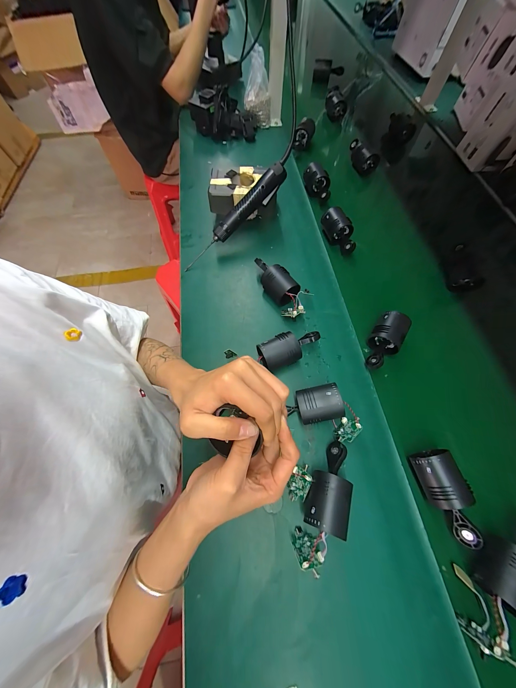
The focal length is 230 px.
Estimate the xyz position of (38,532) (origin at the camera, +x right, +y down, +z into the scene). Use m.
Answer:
(-0.158, 0.136, 0.163)

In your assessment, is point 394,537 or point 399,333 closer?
point 394,537

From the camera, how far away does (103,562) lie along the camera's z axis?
0.19m

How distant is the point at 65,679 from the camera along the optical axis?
0.542 ft

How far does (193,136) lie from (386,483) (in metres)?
1.09

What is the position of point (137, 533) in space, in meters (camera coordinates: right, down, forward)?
(-0.126, 0.198, 0.237)

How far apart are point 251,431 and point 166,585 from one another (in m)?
0.18

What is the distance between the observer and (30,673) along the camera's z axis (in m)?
0.15

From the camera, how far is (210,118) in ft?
2.38

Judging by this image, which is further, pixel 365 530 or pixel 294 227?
pixel 294 227

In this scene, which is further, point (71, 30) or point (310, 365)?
point (71, 30)

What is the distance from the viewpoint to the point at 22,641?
0.458ft

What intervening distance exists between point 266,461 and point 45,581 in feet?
0.59

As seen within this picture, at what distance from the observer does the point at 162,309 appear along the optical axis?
1349 millimetres

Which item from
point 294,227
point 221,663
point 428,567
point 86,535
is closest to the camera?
point 86,535

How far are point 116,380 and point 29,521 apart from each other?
0.427ft

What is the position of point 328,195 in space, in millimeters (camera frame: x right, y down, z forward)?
(186, -393, 597)

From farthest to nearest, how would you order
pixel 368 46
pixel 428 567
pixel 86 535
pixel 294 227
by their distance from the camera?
pixel 368 46 → pixel 294 227 → pixel 428 567 → pixel 86 535

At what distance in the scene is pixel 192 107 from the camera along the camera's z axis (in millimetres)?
722

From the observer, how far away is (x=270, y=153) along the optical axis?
0.74 m

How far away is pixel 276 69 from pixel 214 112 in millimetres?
218

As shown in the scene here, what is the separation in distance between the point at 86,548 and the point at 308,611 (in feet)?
0.98

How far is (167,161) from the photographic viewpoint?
101.9 centimetres
